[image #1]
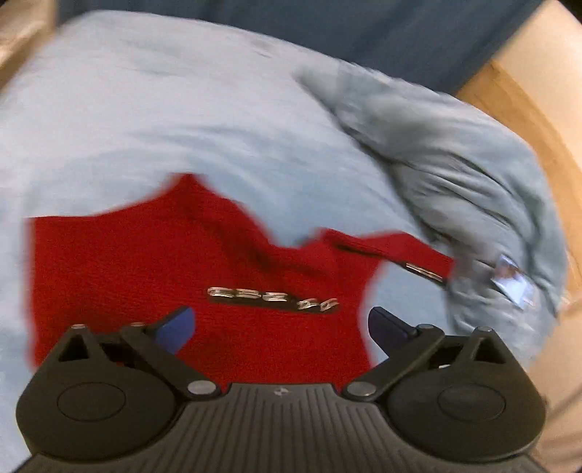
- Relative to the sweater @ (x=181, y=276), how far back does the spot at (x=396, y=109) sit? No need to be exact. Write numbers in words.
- twenty-seven centimetres
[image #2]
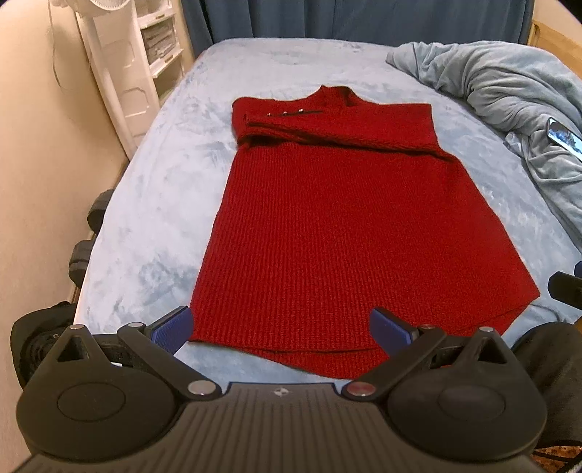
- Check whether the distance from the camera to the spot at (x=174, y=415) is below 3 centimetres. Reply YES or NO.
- NO
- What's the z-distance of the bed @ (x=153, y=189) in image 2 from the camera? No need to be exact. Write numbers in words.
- forty-five centimetres
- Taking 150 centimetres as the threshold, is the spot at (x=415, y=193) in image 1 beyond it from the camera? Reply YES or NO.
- NO
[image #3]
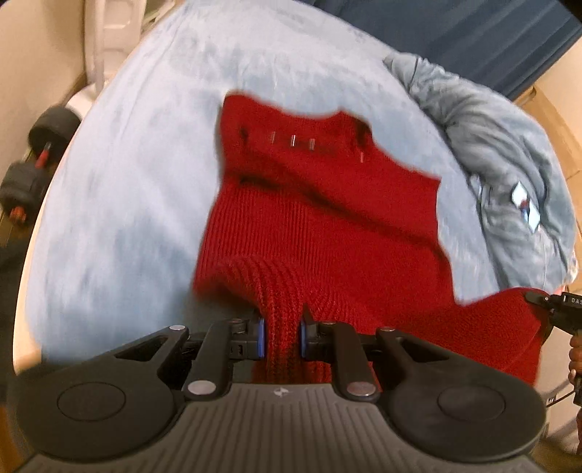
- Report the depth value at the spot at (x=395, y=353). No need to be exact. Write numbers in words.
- eight centimetres
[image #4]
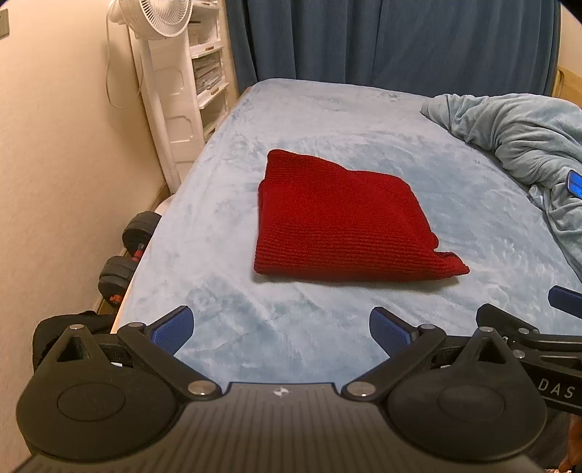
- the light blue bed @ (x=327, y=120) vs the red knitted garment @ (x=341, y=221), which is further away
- the light blue bed
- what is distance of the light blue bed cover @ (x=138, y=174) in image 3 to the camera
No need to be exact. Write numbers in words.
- thirty-one centimetres
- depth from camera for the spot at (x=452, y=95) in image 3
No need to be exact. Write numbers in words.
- seventy-four centimetres
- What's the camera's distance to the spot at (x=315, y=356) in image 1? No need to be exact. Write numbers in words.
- thirty-four centimetres
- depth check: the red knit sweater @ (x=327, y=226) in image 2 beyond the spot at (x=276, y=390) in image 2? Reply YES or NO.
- YES
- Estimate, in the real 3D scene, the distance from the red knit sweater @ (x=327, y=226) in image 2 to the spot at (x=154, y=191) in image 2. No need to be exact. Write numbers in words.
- thirty-one centimetres
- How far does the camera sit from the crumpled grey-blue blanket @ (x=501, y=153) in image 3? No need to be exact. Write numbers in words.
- sixty-five centimetres
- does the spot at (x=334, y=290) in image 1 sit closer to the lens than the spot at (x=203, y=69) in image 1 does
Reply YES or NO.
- YES
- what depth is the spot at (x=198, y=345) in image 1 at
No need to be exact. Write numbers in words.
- twenty-eight centimetres
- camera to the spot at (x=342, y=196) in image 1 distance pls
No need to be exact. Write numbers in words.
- fifty-five centimetres
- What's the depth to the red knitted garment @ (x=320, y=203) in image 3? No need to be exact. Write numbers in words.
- thirty-eight centimetres
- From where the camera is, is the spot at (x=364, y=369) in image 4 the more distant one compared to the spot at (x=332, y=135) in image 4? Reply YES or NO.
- NO
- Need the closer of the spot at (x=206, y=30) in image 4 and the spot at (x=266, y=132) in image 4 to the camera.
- the spot at (x=266, y=132) in image 4
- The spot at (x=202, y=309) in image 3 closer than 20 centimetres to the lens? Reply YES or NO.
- NO
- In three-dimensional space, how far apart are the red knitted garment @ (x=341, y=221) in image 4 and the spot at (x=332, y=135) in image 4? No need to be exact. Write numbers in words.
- fifty centimetres
